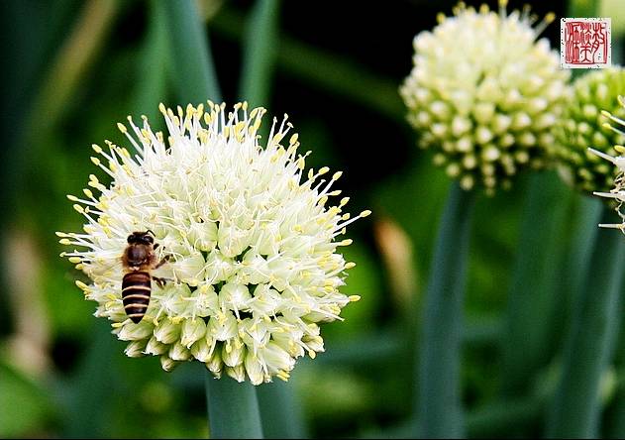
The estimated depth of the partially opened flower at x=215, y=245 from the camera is 0.195 m.
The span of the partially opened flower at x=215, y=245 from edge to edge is 0.042 m.
